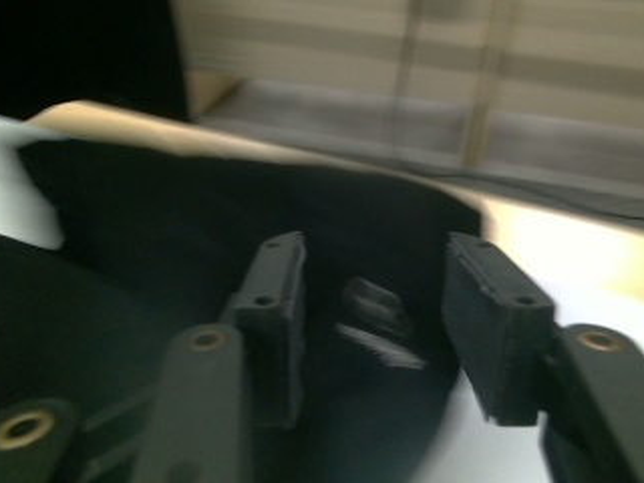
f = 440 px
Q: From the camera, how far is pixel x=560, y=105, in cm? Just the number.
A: 123.7
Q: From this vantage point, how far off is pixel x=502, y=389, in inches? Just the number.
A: 3.0
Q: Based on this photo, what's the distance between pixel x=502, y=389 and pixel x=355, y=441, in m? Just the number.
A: 0.161
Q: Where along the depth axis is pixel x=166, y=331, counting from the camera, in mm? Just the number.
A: 275
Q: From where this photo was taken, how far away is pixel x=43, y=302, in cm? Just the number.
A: 29.9
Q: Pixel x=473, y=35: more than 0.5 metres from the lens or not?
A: yes
